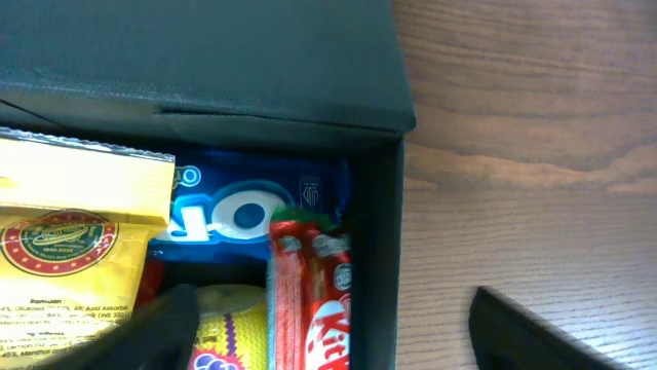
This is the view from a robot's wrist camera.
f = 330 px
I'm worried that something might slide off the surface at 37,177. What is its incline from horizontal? 3°.
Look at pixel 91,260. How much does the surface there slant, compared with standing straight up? 66°.
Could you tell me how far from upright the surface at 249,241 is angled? 65°.
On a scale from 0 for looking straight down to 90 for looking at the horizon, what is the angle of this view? 14°.
